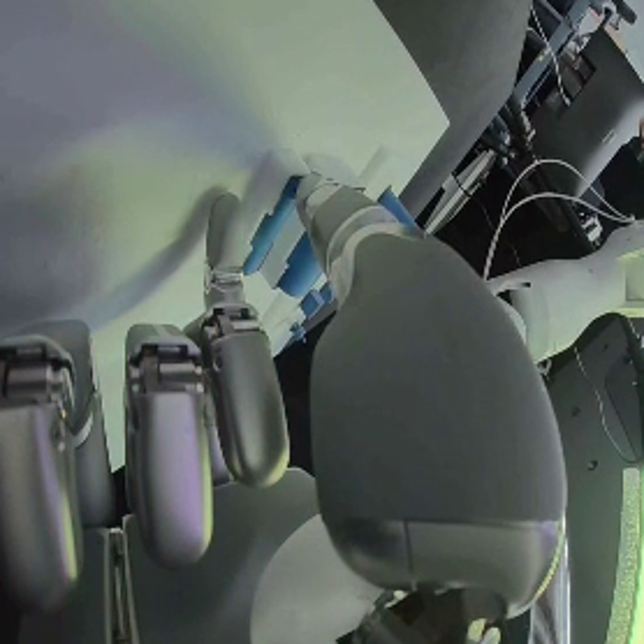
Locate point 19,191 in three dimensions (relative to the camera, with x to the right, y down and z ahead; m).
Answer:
(-0.070, -0.024, 0.048)

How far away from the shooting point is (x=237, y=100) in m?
0.087

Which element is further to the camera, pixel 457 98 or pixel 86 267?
pixel 457 98

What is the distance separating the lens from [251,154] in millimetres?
111

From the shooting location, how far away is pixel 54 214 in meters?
0.061

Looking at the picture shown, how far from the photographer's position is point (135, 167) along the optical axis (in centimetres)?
7.4

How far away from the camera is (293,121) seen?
116mm

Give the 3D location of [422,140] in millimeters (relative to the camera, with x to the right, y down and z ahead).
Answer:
(101, -139, 275)

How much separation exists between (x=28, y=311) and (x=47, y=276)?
0.045 feet

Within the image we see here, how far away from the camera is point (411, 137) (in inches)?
9.49

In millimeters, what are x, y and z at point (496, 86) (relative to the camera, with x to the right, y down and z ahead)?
(277, -279, 385)

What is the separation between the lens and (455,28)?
16.7 cm

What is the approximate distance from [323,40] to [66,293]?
0.116 m

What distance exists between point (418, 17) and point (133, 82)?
145mm

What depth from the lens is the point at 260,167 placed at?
0.401 ft

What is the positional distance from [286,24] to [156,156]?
0.052 metres

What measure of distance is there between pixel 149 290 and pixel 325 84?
10.3cm

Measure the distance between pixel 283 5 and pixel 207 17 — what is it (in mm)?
26

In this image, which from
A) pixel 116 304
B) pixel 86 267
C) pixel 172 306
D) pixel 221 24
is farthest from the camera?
pixel 172 306

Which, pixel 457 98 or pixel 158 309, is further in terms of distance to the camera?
pixel 457 98

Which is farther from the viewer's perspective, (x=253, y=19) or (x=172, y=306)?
(x=172, y=306)

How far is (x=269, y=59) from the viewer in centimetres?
8.4

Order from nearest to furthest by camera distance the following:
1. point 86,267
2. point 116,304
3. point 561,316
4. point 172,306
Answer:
point 86,267 < point 116,304 < point 172,306 < point 561,316
